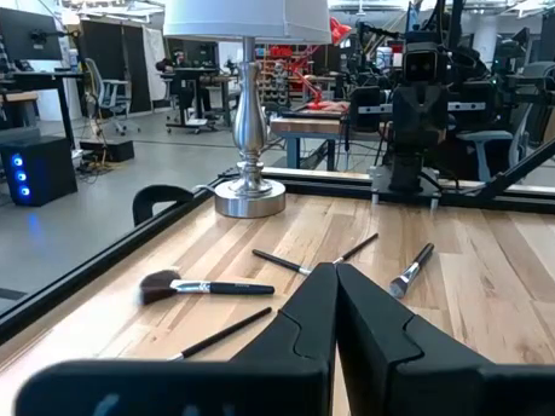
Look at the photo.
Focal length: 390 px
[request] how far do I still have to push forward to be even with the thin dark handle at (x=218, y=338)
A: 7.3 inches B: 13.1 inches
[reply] A
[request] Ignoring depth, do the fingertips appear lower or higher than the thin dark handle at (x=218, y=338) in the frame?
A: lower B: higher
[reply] B
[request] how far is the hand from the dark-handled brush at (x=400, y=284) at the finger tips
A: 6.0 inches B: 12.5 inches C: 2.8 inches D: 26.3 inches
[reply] B
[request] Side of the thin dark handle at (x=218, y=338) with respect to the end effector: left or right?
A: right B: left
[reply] B
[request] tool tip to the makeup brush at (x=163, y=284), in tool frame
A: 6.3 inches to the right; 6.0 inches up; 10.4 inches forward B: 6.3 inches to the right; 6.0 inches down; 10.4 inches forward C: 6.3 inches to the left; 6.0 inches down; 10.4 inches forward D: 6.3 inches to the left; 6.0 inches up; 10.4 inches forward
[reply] C
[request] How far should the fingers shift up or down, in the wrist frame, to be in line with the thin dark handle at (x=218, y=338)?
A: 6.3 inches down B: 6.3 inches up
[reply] A
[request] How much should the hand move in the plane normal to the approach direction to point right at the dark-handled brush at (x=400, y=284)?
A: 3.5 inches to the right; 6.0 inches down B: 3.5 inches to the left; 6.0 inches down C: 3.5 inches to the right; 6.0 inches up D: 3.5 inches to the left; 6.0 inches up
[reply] A
